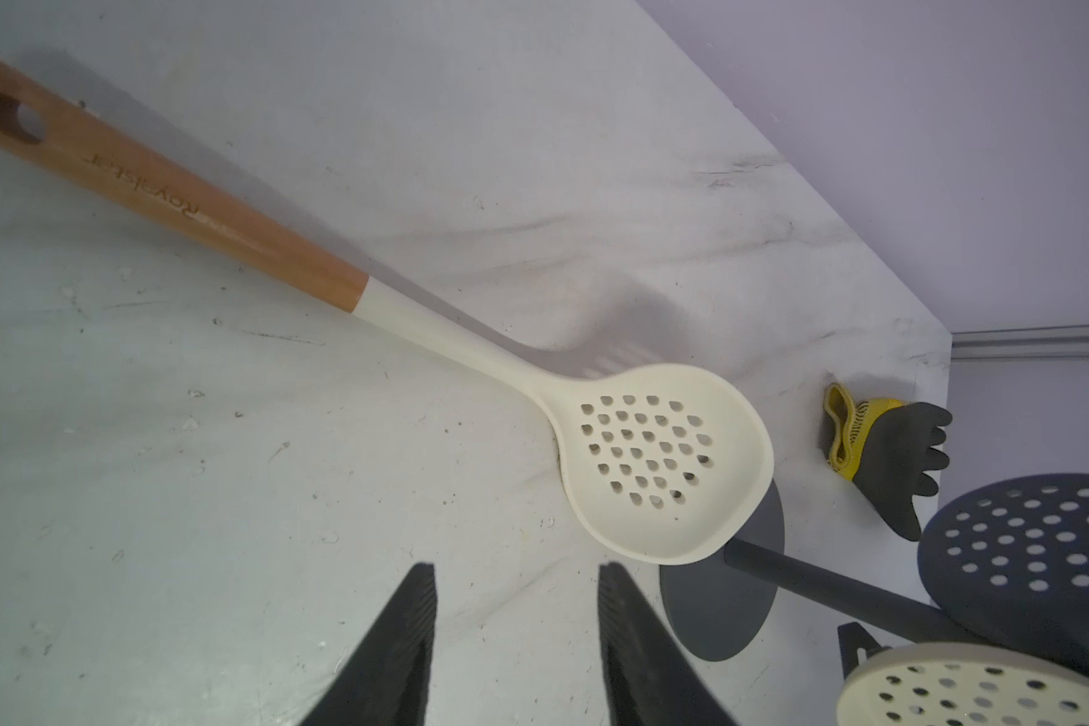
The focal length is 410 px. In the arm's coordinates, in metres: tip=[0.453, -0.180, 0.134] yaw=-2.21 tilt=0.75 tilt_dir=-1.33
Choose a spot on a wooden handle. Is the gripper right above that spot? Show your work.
Wooden handle: pixel (76, 148)
Spot straight below the gripper: (399, 489)
Gap right in the image ≈ -0.107 m
Gap up in the image ≈ 0.114 m
Image right, in the arm's axes = (cos(yaw), sin(yaw)) = (cos(-2.21), sin(-2.21)) = (-0.597, -0.803)
Image up, in the arm's axes = (-sin(yaw), cos(yaw)) = (0.803, -0.597)
Move = gap right · image right + gap up · image up = -0.107 · (-0.597, -0.803) + 0.114 · (0.803, -0.597) = (0.155, 0.018) m
New position = tip + move = (0.453, -0.180) + (0.155, 0.018) = (0.608, -0.162) m
Length of the move = √(0.155² + 0.018²) = 0.156 m
Lined up (within 0.02 m)? 0.156 ≥ 0.02, so no
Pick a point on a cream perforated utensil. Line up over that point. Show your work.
Cream perforated utensil: pixel (664, 446)
Spot straight below the gripper: (399, 489)
Gap right in the image ≈ 0.142 m
Gap up in the image ≈ 0.012 m
Image right, in the arm's axes = (cos(yaw), sin(yaw)) = (cos(-2.21), sin(-2.21)) = (-0.597, -0.803)
Image up, in the arm's axes = (-sin(yaw), cos(yaw)) = (0.803, -0.597)
Move = gap right · image right + gap up · image up = 0.142 · (-0.597, -0.803) + 0.012 · (0.803, -0.597) = (-0.075, -0.121) m
New position = tip + move = (0.453, -0.180) + (-0.075, -0.121) = (0.378, -0.301) m
Length of the move = √((-0.075)² + (-0.121)²) = 0.142 m
Lined up to begin with (within 0.02 m)? 0.142 ≥ 0.02, so no
